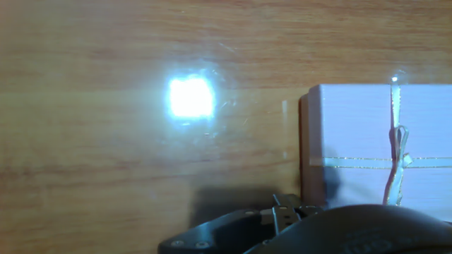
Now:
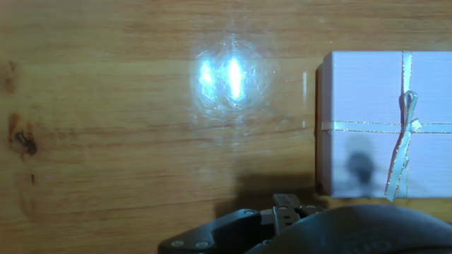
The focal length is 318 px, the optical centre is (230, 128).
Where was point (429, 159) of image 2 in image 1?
[421, 196]
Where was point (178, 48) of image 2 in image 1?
[151, 76]
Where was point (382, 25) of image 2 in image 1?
[363, 55]
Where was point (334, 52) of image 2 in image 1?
[322, 85]
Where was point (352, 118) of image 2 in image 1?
[342, 153]
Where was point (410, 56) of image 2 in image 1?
[399, 89]
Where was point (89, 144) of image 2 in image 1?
[47, 185]
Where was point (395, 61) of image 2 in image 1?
[383, 94]
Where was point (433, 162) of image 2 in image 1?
[425, 199]
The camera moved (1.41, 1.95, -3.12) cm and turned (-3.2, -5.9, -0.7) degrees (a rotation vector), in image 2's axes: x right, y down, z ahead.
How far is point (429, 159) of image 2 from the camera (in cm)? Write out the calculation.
Same point in image 1: (421, 196)
Lens distortion: small
Without the rotation = (421, 196) rotated by (3.2, 5.9, 0.7) degrees = (465, 184)
Shift in x = 465 - 429 = 36 px
Pixels from centre = 465 - 230 = 235 px
Depth = (focal length * move right - pixels from centre * move ahead) / shift = (318 * 1.41 - 235 * (-3.12)) / 36 = (448.38 - (-733.2)) / 36 = 1181.58 / 36 = 32.8 cm
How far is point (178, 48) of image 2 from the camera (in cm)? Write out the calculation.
Same point in image 1: (151, 76)
Lens distortion: small
Without the rotation = (151, 76) rotated by (3.2, 5.9, 0.7) degrees = (185, 58)
Shift in y = 58 - 48 = 10 px
Pixels from centre = 58 - 128 = -70 px
Depth = (focal length * move down - pixels from centre * move ahead) / shift = (318 * 1.95 - (-70) * (-3.12)) / 10 = (620.1 - 218.4) / 10 = 401.7 / 10 = 40.2 cm
